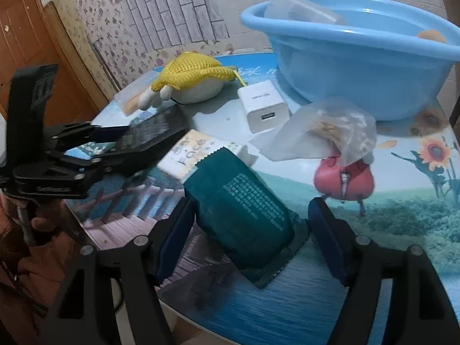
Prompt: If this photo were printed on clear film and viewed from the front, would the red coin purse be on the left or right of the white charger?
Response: Right

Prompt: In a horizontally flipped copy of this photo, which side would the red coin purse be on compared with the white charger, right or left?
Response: Left

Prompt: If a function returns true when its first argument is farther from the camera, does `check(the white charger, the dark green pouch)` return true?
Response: Yes

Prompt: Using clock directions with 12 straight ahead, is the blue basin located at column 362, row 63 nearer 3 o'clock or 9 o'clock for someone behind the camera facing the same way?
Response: 3 o'clock

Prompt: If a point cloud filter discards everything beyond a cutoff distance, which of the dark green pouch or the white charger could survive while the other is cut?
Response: The dark green pouch

